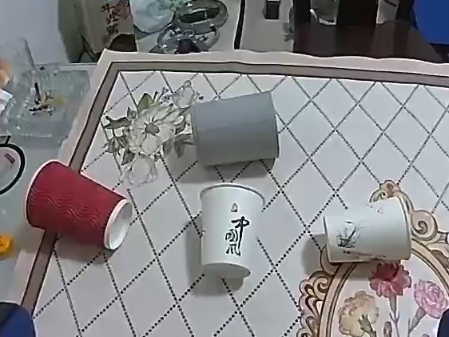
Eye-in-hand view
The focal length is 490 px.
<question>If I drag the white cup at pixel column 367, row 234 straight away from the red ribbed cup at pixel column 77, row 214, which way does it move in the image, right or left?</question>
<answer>right</answer>
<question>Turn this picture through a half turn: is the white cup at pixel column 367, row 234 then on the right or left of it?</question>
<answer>left</answer>
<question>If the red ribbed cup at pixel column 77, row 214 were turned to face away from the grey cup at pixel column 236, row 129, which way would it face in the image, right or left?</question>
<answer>left</answer>
